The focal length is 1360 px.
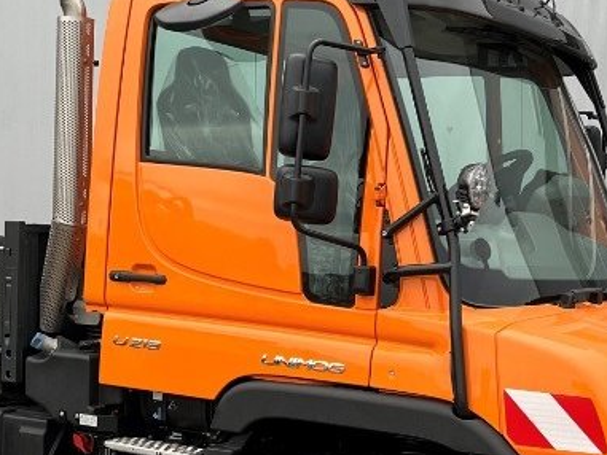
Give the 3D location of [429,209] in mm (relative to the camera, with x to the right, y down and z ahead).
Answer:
(411, -59, 4467)

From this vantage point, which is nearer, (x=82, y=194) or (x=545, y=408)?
(x=545, y=408)

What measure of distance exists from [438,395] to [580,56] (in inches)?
69.3

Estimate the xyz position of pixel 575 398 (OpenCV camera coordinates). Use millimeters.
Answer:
(831, 524, 4162)

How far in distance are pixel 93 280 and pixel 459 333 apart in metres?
1.70

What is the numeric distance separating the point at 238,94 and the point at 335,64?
2.20 feet

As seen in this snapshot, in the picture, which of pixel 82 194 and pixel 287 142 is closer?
pixel 287 142

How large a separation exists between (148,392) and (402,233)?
1.37 m

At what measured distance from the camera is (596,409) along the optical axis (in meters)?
4.14

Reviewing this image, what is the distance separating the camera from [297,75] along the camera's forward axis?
14.3 ft

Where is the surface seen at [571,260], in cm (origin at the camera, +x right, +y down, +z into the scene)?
(95, 12, 488)

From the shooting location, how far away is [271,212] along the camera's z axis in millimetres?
4789

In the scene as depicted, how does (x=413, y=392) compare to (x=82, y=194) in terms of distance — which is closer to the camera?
(x=413, y=392)

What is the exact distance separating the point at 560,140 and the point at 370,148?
0.96 meters

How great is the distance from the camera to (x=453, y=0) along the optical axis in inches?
188

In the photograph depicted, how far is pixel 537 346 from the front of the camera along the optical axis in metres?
4.23

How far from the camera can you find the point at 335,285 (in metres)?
4.65

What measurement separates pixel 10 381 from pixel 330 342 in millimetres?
1688

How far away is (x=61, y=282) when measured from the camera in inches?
221

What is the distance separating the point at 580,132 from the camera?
213 inches

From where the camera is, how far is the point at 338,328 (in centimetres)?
464
